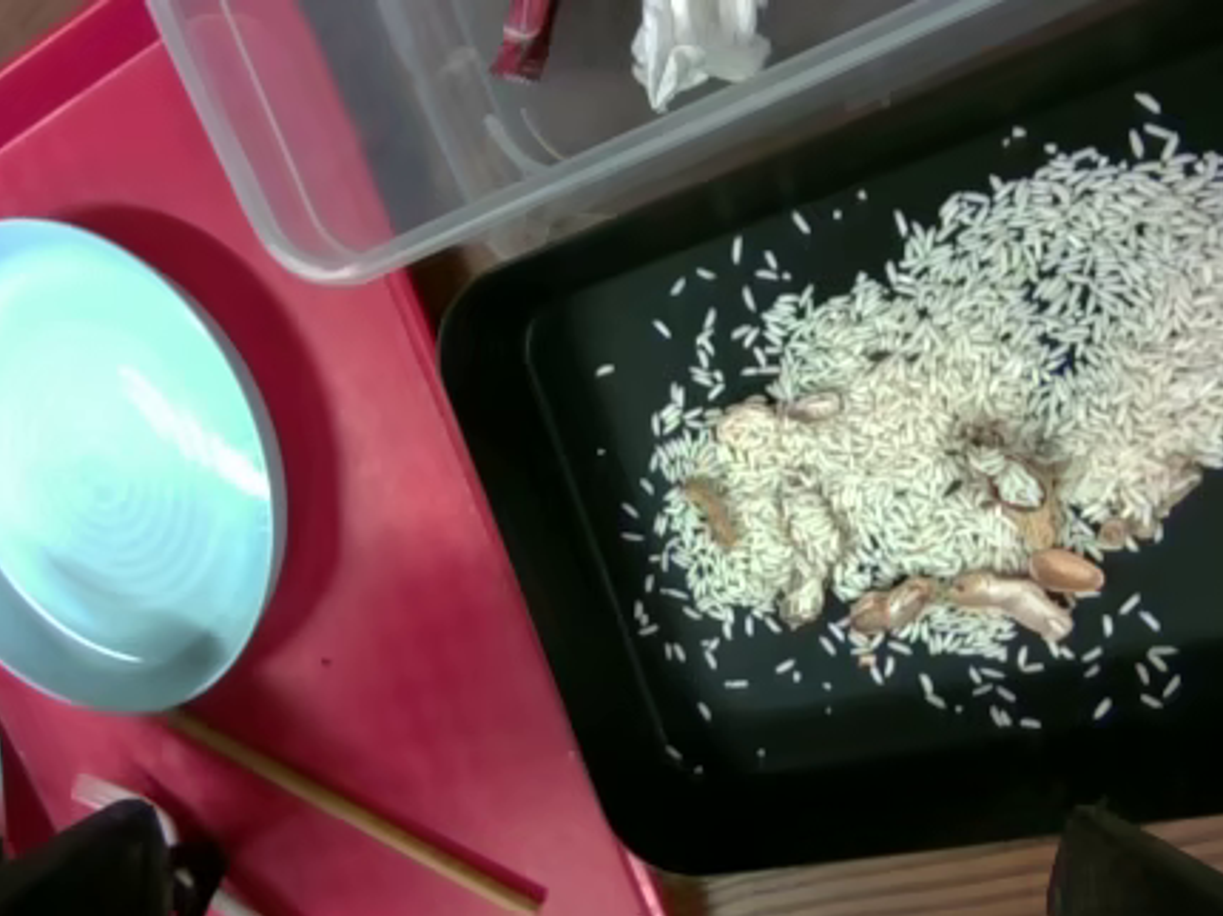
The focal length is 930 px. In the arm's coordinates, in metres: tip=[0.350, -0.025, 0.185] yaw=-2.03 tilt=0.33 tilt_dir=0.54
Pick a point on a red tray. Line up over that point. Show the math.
Red tray: at (385, 687)
Spot straight below the gripper: (792, 476)
Gap right in the picture: about -0.144 m
Gap up in the picture: about -0.090 m
Picture right, in the arm's axes = (cos(yaw), sin(yaw)) = (cos(-2.03), sin(-2.03)) = (-0.443, -0.896)
Picture up, in the arm's axes = (-sin(yaw), cos(yaw)) = (0.896, -0.443)
Move = gap right * picture right + gap up * picture up = -0.144 * (-0.443, -0.896) + (-0.090) * (0.896, -0.443) = (-0.017, 0.169) m
Target = tip + move = (0.350, -0.025) + (-0.017, 0.169) = (0.333, 0.144) m
Length of the move = sqrt((-0.017)^2 + 0.169^2) = 0.170 m
Lined up already (within 0.02 m)? 0.170 >= 0.02, so no
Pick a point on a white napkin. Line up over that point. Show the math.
White napkin: at (695, 44)
Spot straight below the gripper: (792, 476)
Gap right in the picture: about -0.026 m
Gap up in the picture: about 0.112 m
Picture right, in the arm's axes = (cos(yaw), sin(yaw)) = (cos(-2.03), sin(-2.03)) = (-0.443, -0.896)
Picture up, in the arm's axes = (-sin(yaw), cos(yaw)) = (0.896, -0.443)
Move = gap right * picture right + gap up * picture up = -0.026 * (-0.443, -0.896) + 0.112 * (0.896, -0.443) = (0.112, -0.026) m
Target = tip + move = (0.350, -0.025) + (0.112, -0.026) = (0.462, -0.051) m
Length of the move = sqrt(0.112^2 + (-0.026)^2) = 0.115 m
Lined up already (within 0.02 m)? 0.115 >= 0.02, so no
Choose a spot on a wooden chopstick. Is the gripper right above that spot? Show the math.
Wooden chopstick: at (493, 891)
Spot straight below the gripper: (792, 476)
Gap right in the picture: about -0.103 m
Gap up in the picture: about -0.168 m
Picture right, in the arm's axes = (cos(yaw), sin(yaw)) = (cos(-2.03), sin(-2.03)) = (-0.443, -0.896)
Picture up, in the arm's axes = (-sin(yaw), cos(yaw)) = (0.896, -0.443)
Move = gap right * picture right + gap up * picture up = -0.103 * (-0.443, -0.896) + (-0.168) * (0.896, -0.443) = (-0.105, 0.167) m
Target = tip + move = (0.350, -0.025) + (-0.105, 0.167) = (0.245, 0.142) m
Length of the move = sqrt((-0.105)^2 + 0.167^2) = 0.197 m
Lined up (within 0.02 m)? 0.197 >= 0.02, so no
